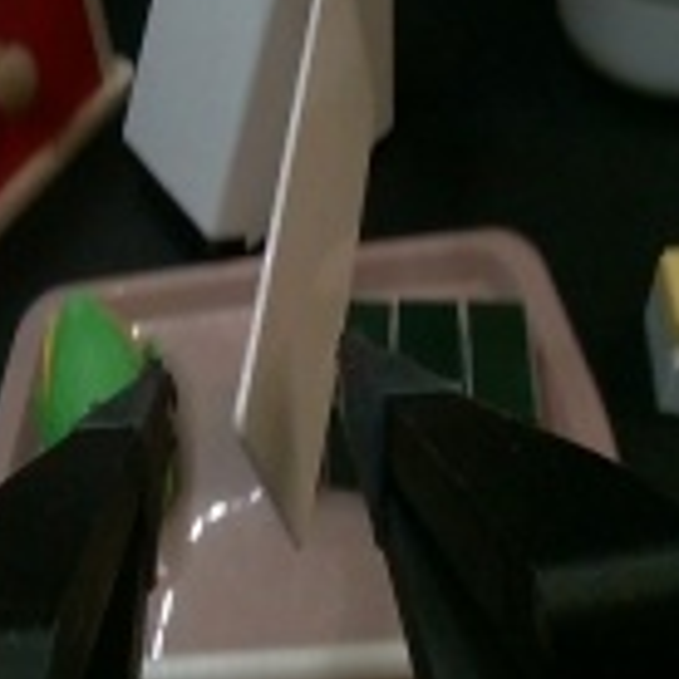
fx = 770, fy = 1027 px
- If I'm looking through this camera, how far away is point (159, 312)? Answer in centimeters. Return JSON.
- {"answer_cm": 29.9}
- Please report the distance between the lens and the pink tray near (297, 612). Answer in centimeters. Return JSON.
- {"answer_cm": 24.3}
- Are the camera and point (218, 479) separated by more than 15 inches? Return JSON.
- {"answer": false}
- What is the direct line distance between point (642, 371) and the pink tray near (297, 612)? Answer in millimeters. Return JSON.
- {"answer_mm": 136}
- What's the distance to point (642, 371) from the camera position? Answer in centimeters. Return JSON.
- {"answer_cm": 28.3}
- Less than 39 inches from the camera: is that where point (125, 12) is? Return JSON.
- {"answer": true}
